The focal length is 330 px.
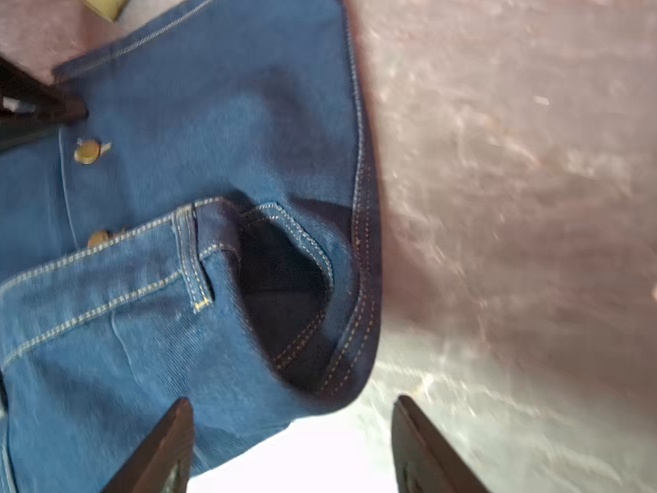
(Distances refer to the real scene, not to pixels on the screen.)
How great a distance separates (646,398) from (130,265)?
0.815 ft

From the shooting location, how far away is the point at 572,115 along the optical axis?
0.18 metres

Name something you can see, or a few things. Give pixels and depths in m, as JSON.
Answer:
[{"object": "denim skirt", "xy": [136, 256], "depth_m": 0.174}]

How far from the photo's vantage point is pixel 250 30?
0.22m

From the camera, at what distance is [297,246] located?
0.601 ft

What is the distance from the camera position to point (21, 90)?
8.39 inches

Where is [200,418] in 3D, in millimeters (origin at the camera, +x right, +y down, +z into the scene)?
(-62, 76, 157)

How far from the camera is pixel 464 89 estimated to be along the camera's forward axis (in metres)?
0.20

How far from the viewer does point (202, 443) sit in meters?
0.17

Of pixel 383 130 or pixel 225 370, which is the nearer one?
pixel 225 370

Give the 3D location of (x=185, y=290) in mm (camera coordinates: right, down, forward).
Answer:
(-73, 21, 163)

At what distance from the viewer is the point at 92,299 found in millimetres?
175

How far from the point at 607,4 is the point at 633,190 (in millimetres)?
95

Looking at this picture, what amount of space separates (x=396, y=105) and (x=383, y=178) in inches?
1.71

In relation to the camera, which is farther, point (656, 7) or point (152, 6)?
point (152, 6)

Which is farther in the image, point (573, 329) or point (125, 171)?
point (125, 171)

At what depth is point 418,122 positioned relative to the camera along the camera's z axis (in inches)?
7.91

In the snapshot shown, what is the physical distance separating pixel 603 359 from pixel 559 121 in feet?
0.35
